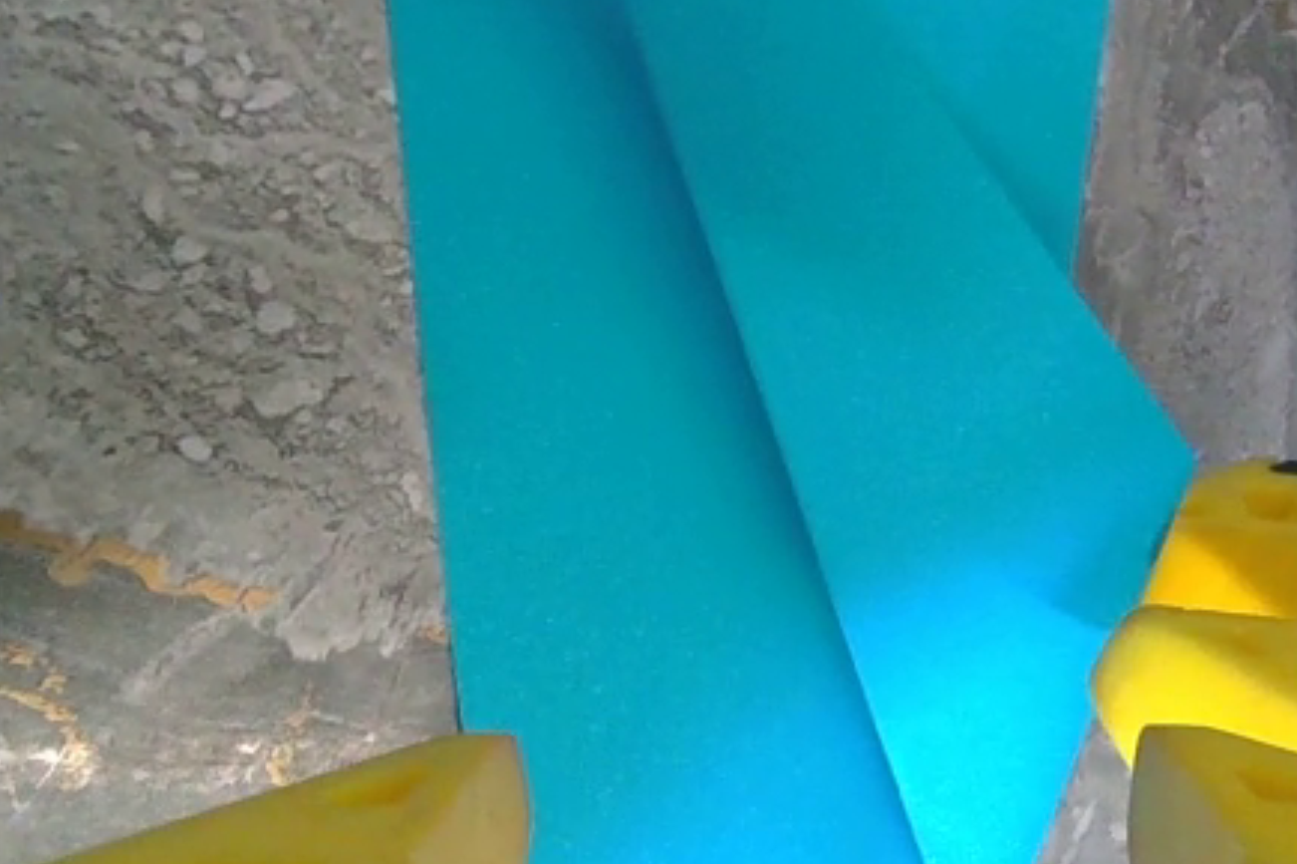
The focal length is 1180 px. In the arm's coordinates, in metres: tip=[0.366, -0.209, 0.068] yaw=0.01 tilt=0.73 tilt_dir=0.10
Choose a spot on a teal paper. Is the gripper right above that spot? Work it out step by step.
Teal paper: pixel (655, 635)
Going straight down, the gripper lands at: (512, 546)
Offset right in the picture ≈ 0.017 m
Offset up in the picture ≈ -0.019 m
Picture right, in the arm's axes = (cos(yaw), sin(yaw)) = (cos(0.01), sin(0.01)) = (1.000, 0.010)
Picture up, in the arm's axes = (-sin(yaw), cos(yaw)) = (-0.010, 1.000)
Move = offset right · picture right + offset up · picture up = 0.017 · (1.000, 0.010) + (-0.019) · (-0.010, 1.000) = (0.017, -0.019) m
Goal = tip + move = (0.366, -0.209) + (0.017, -0.019) = (0.383, -0.228) m
Length of the move = √(0.017² + (-0.019)²) = 0.025 m
Lined up (within 0.02 m)? 0.025 ≥ 0.02, so no
